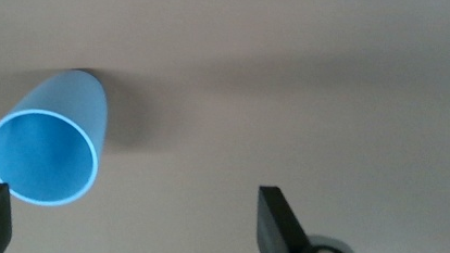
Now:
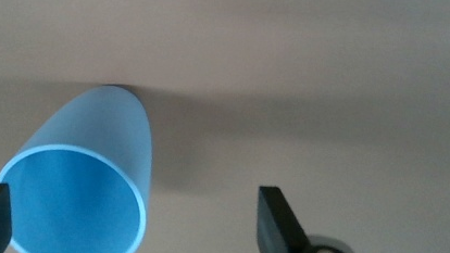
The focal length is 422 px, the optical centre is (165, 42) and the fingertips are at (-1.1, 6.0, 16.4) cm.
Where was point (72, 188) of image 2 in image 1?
[47, 144]
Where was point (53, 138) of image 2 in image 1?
[30, 106]
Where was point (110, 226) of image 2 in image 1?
[75, 169]
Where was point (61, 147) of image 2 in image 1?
[36, 111]
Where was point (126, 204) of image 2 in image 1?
[87, 154]
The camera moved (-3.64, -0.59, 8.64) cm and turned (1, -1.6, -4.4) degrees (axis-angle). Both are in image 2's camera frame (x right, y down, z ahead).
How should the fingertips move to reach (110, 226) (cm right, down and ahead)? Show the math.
Match in image 1: (75, 169)
Lens distortion: small
Corrected for the turn = (75, 169) rotated by (-1, 1.6, 4.4) degrees = (77, 169)
Disparity in y = 169 - 226 = -57 px
Pixels from centre = 169 - 42 = 127 px
Depth = (focal length * move down - pixels from centre * move ahead) / disparity = (422 * (-0.59) - 127 * 8.64) / (-57) = (-248.98 - 1097.28) / (-57) = -1346.26 / (-57) = 23.6 cm
Right of the camera = (x - centre x) * depth / focal length = (110 - 165) * 23.6 / 422 = -3.1 cm
Down from the camera = (y - centre y) * depth / focal length = (226 - 42) * 23.6 / 422 = 10.3 cm
Offset = (right, down, depth) - fingertips = (-3.1, 10.3, 23.6) - (-1.1, 6.0, 16.4) = (-2.0, 4.3, 7.2) cm
Would closing now pinch that exact spot? no
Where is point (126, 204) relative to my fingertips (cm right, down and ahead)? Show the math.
Match in image 1: (87, 154)
Lens distortion: small
Corrected for the turn = (87, 154) rotated by (-1, 1.6, 4.4) degrees = (90, 155)
Disparity in y = 155 - 204 = -49 px
Pixels from centre = 155 - 42 = 113 px
Depth = (focal length * move down - pixels from centre * move ahead) / disparity = (422 * (-0.59) - 113 * 8.64) / (-49) = (-248.98 - 976.32) / (-49) = -1225.3 / (-49) = 25.0 cm
Right of the camera = (x - centre x) * depth / focal length = (126 - 165) * 25.0 / 422 = -2.3 cm
Down from the camera = (y - centre y) * depth / focal length = (204 - 42) * 25.0 / 422 = 9.6 cm
Offset = (right, down, depth) - fingertips = (-2.3, 9.6, 25.0) - (-1.1, 6.0, 16.4) = (-1.2, 3.6, 8.6) cm
Would closing now pinch that exact spot? no
